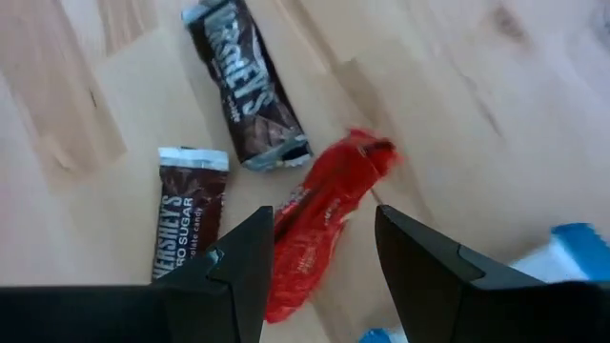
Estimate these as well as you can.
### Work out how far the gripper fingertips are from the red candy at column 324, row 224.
0.4 cm

